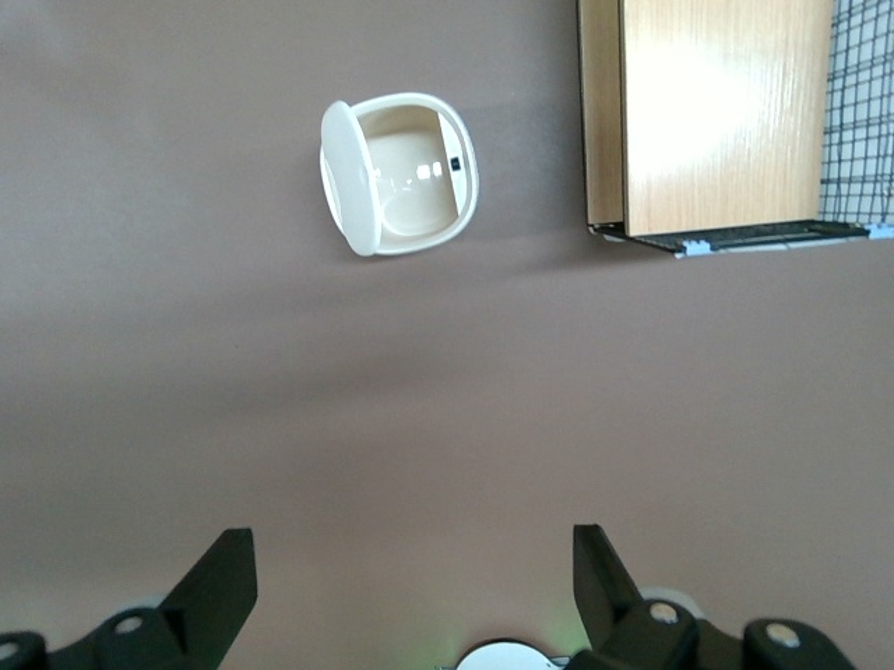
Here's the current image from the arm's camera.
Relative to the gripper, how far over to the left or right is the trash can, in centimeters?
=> left by 4.7 cm
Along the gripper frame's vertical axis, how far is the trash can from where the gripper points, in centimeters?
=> up by 16.3 cm
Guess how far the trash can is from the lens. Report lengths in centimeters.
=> 54.4 cm
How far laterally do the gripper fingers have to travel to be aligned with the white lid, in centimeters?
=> left by 7.8 cm
